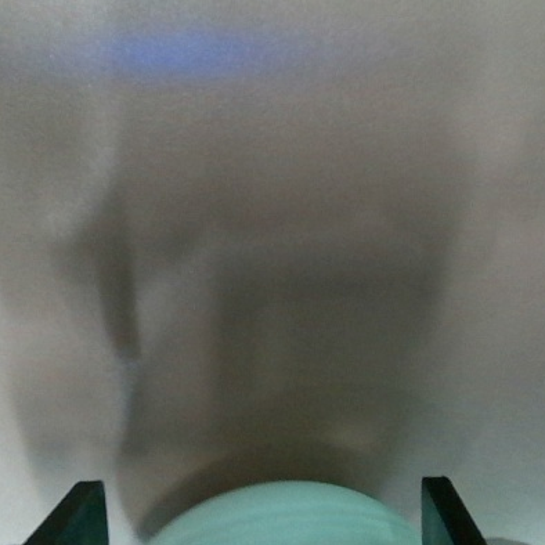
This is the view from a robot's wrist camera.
[request] What's the planar correction from the current tool axis to the green bowl at [271, 544] (centimeters)? A rough figure will do. Format: JSON Count left and up as positive.
[reply] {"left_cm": 0, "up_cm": -1}
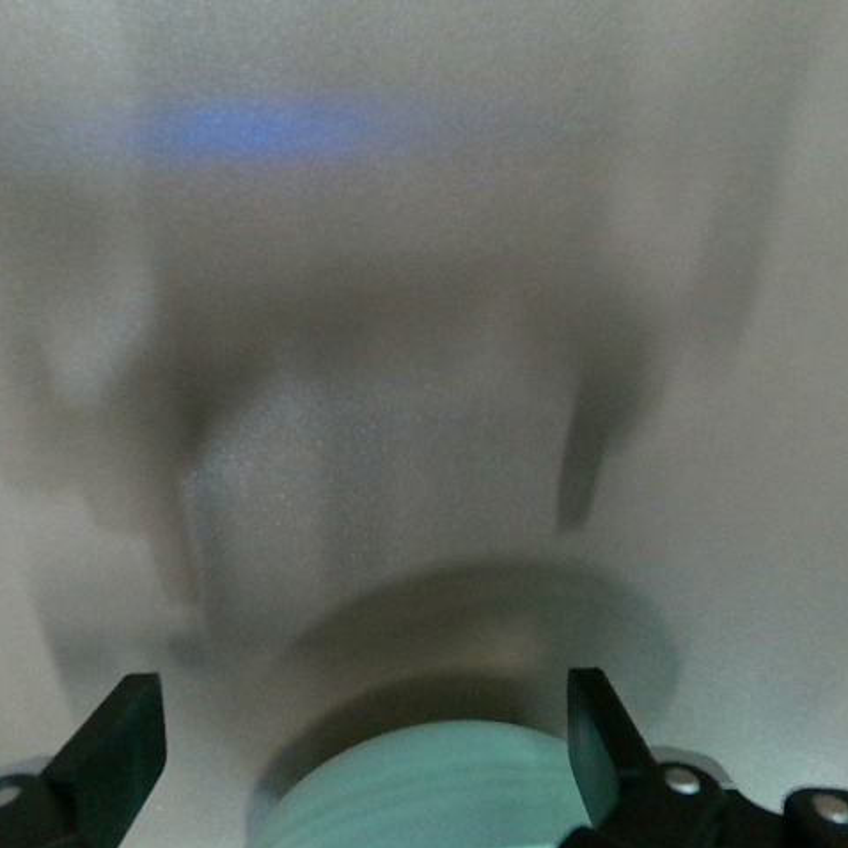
[request] What's the planar correction from the current tool axis to the green bowl at [428, 788] (centimeters)? A rough figure will do. Format: JSON Count left and up as positive.
[reply] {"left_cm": -1, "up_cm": -2}
